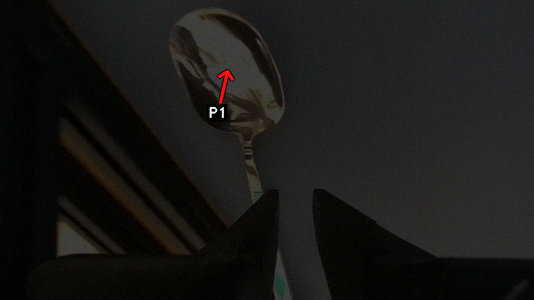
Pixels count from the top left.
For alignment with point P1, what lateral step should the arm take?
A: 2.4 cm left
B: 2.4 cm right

A: 2.4 cm left

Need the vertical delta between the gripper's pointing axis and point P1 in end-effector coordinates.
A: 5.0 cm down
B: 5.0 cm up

B: 5.0 cm up

